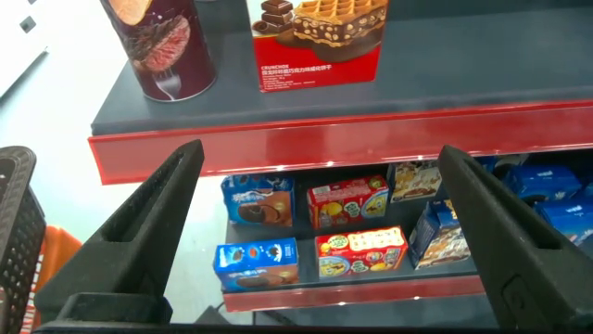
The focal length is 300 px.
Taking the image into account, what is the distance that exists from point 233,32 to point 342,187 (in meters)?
0.34

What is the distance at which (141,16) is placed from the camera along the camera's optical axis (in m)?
0.20

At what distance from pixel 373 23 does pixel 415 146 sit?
9.8cm

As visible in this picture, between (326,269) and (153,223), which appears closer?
(153,223)

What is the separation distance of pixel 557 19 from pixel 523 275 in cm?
36.3

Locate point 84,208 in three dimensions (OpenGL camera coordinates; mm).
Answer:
(-939, -170, -1340)

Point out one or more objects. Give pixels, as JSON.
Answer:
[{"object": "dark mesh basket", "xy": [17, 232]}]

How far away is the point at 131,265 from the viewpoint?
0.07 meters

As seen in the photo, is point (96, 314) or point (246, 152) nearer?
point (96, 314)

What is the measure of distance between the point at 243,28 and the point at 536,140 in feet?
0.97

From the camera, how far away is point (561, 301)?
2.58 inches

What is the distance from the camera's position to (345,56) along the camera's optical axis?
234mm

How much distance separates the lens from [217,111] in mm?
240

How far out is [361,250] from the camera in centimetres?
49.5

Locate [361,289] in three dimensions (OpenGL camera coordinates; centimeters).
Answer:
(12.0, -21.6, -54.6)

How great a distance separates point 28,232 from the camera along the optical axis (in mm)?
298

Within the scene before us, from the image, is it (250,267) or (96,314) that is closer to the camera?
(96,314)

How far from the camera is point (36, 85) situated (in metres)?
1.94
